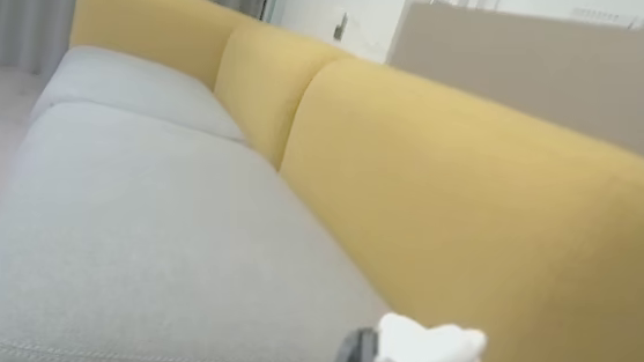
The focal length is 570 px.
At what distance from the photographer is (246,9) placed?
3587 mm

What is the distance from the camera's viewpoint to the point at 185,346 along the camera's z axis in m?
0.585

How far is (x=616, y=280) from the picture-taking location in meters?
0.657

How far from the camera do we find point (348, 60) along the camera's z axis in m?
1.575

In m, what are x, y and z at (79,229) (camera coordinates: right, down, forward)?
(-0.305, 0.063, 0.744)

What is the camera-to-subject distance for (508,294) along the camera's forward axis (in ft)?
2.287

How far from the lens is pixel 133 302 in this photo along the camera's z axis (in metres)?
0.611

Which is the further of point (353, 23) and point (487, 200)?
point (353, 23)

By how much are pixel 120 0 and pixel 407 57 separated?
1.417 m

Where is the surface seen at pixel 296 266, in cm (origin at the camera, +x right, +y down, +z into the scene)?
(-3.8, 12.9, 85.5)

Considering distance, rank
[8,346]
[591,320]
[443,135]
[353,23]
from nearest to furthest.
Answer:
[8,346] < [591,320] < [443,135] < [353,23]

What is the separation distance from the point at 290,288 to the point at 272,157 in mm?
986

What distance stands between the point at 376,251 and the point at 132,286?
490 millimetres

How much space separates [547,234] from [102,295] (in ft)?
1.696

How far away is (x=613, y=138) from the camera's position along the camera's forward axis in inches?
39.42

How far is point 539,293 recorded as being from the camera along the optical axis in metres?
0.665

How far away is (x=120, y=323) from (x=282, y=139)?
1163 mm

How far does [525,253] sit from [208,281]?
396mm

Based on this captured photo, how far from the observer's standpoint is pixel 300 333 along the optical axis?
2.177 ft

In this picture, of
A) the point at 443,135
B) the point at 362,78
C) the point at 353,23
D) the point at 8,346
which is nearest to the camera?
the point at 8,346

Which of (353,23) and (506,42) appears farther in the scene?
(353,23)

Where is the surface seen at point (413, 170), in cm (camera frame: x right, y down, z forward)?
(15.8, -1.7, 98.9)
